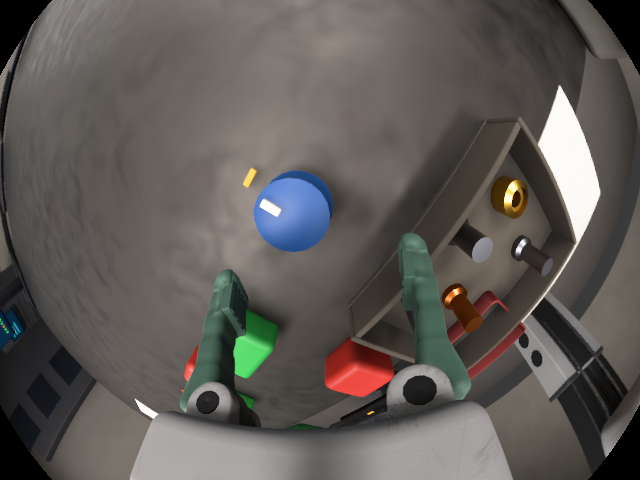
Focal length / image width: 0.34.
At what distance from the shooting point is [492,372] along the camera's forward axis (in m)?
1.54

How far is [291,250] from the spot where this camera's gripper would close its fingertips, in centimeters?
2.8

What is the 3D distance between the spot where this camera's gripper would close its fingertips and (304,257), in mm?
60

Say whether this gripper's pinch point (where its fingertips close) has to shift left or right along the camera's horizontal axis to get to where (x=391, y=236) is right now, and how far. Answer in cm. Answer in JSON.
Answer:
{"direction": "right", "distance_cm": 6.4}

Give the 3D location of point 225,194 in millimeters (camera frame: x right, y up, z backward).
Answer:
(-82, 39, -173)

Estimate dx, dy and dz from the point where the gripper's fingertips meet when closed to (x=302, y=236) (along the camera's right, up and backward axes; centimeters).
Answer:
(-1.0, 2.2, -1.0)

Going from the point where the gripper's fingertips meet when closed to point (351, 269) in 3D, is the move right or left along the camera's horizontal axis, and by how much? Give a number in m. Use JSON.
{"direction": "right", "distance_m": 0.030}

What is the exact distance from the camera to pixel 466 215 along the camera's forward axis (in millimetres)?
119

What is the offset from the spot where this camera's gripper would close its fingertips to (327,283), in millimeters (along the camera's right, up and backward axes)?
(9, -21, -69)

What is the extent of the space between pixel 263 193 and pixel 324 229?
47 mm

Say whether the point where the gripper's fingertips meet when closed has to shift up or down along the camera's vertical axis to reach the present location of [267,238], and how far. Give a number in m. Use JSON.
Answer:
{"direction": "up", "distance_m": 0.021}

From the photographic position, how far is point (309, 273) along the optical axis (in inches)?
7.86

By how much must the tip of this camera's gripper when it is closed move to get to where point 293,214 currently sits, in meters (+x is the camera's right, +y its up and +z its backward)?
(-0.016, 0.036, -0.004)

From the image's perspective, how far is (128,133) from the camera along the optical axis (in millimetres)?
147

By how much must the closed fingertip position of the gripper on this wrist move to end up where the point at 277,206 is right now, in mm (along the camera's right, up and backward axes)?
(-26, 41, -1)

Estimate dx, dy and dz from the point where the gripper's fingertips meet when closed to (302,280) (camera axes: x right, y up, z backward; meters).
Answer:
(-0.015, -0.018, -0.069)

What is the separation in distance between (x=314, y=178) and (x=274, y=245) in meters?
0.06

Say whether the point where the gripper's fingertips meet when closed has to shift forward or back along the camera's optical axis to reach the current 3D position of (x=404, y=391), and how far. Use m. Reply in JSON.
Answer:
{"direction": "back", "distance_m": 0.090}

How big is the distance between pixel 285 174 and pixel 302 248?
5.7 centimetres

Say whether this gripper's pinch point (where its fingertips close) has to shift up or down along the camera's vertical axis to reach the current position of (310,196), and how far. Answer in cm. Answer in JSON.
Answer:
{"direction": "up", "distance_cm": 4.7}
